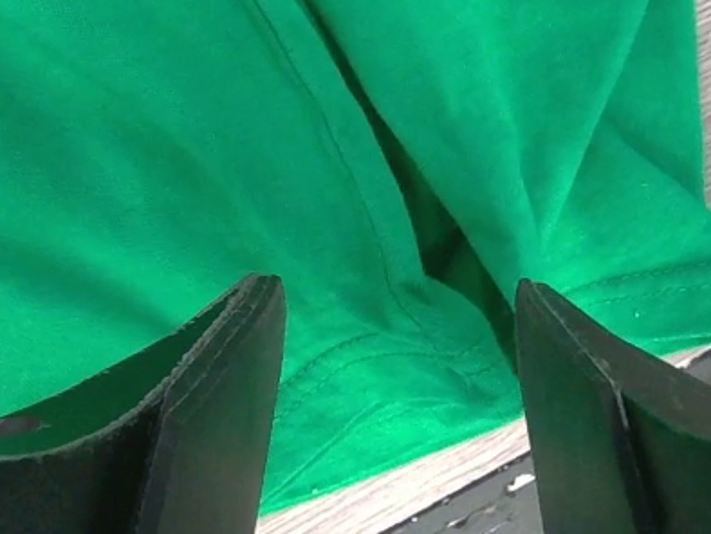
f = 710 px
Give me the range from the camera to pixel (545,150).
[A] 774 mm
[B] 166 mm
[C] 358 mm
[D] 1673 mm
[B]
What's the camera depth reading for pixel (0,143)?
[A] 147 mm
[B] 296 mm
[A]
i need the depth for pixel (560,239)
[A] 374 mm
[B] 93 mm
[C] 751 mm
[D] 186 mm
[D]
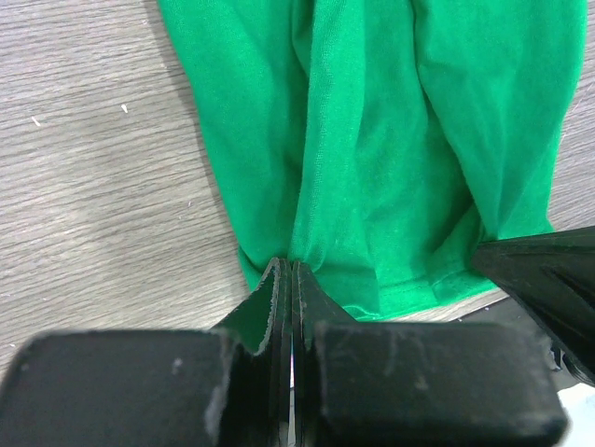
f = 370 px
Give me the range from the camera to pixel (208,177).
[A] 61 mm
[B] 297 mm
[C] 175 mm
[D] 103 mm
[C]
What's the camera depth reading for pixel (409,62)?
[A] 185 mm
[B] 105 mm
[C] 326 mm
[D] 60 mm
[A]
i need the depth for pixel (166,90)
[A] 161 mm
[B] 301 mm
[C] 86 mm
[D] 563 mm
[A]
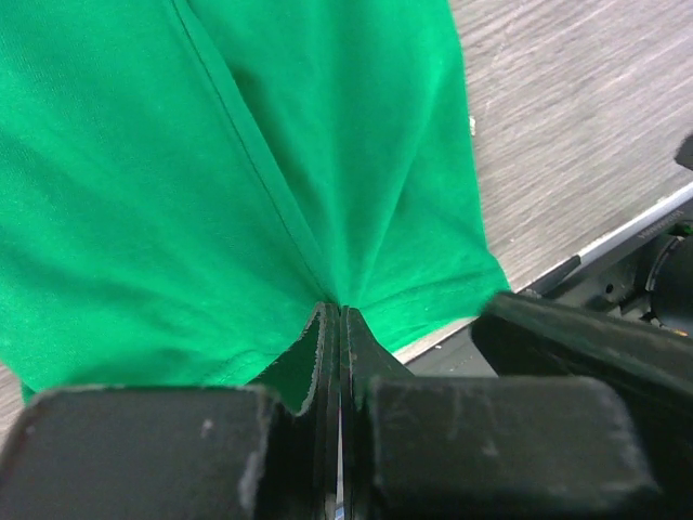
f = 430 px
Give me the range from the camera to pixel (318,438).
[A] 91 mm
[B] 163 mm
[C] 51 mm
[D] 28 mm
[C]
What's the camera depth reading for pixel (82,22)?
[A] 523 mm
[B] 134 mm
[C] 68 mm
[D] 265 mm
[B]
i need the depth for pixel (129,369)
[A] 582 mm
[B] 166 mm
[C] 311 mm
[B]
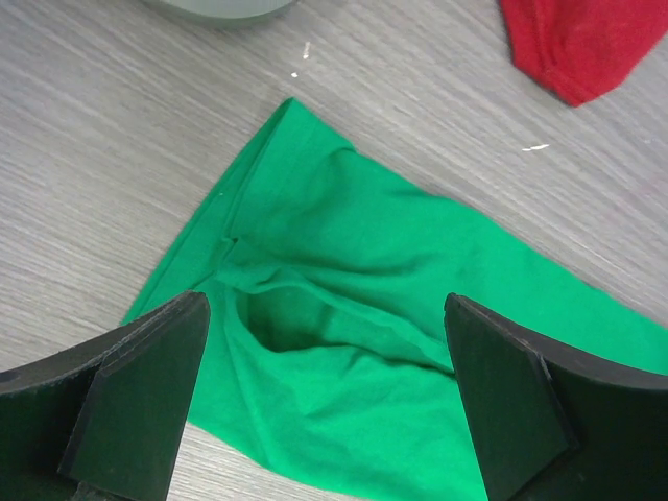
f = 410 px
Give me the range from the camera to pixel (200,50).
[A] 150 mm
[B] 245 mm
[B]
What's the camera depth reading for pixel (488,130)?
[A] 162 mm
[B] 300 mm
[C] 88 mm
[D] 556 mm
[B]
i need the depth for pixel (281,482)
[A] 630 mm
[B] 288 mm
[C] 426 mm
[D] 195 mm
[B]
